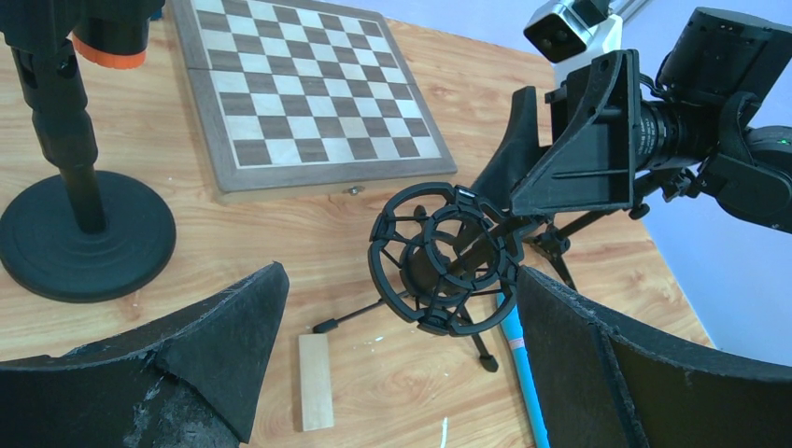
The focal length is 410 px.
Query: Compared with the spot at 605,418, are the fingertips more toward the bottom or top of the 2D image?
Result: The fingertips are closer to the top edge than the spot at 605,418.
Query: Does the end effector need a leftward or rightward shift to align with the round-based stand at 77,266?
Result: Left for the round-based stand at 77,266.
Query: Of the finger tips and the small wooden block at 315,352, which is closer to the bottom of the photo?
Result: The small wooden block at 315,352 is closer to the bottom edge than the finger tips.
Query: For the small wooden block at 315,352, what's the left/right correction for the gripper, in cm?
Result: My estimate is 7.4 cm to the left.
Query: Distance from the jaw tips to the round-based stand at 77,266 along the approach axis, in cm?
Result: Looks like 7.8 cm.
